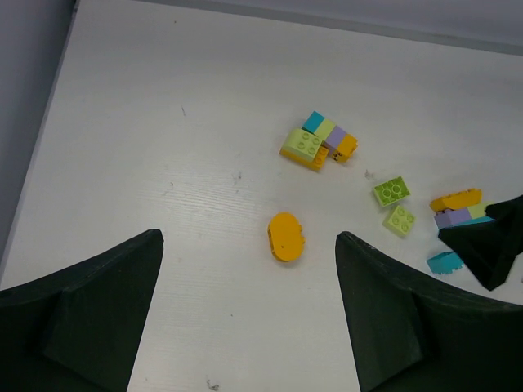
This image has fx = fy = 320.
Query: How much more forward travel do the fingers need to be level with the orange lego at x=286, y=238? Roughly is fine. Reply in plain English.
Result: Projected onto the approach axis, the distance from the fingertips to the orange lego at x=286, y=238 comes to 14 cm.
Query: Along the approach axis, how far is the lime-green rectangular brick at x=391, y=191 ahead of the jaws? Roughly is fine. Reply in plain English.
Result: The approach-axis offset between the TCP and the lime-green rectangular brick at x=391, y=191 is 22 cm.
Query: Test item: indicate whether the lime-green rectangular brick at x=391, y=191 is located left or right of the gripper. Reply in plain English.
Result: In the photo, the lime-green rectangular brick at x=391, y=191 is found to the right of the gripper.
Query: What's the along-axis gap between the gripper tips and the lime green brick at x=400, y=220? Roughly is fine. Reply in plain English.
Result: Projected onto the approach axis, the distance from the fingertips to the lime green brick at x=400, y=220 comes to 18 cm.
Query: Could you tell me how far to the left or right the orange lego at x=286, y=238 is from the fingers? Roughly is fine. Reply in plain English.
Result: With respect to the gripper tips, the lateral displacement of the orange lego at x=286, y=238 is 4 cm right.
